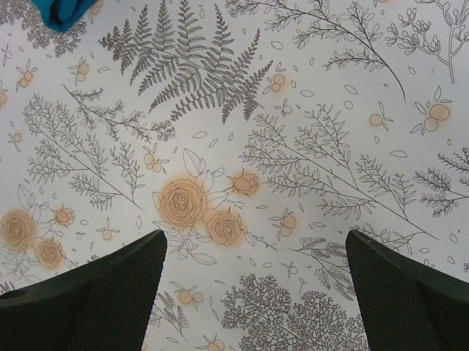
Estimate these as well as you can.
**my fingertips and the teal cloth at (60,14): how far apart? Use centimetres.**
28.2

